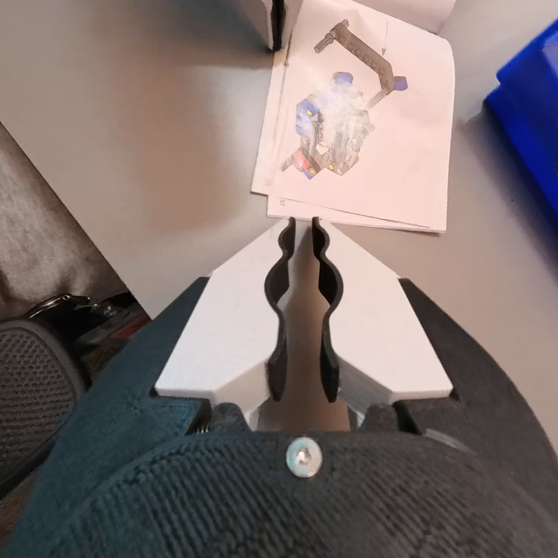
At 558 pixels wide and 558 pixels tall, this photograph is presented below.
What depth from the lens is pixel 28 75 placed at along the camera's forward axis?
0.438ft

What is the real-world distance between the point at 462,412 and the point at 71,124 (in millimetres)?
178

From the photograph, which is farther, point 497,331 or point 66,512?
point 497,331

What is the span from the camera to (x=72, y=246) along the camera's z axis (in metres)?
0.224

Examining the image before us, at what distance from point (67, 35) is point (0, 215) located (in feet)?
0.381

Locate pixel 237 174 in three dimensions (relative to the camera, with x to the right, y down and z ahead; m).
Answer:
(-0.020, -0.054, 0.149)

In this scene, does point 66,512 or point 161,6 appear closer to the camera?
point 66,512

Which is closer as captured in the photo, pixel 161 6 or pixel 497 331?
pixel 161 6

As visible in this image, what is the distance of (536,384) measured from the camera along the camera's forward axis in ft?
0.589

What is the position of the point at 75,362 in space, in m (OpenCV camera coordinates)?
(-0.107, 0.042, 0.180)

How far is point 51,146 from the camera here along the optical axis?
0.444 ft

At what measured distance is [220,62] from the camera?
0.148m

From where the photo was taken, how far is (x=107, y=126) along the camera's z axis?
0.457ft

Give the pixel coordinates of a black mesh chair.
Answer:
(3, 393)

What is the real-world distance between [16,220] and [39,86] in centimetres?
9.9

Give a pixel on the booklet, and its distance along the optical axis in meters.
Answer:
(392, 159), 0.164 meters

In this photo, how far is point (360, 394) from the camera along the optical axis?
7.1 cm

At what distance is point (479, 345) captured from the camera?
0.233 feet

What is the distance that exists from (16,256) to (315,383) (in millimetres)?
204
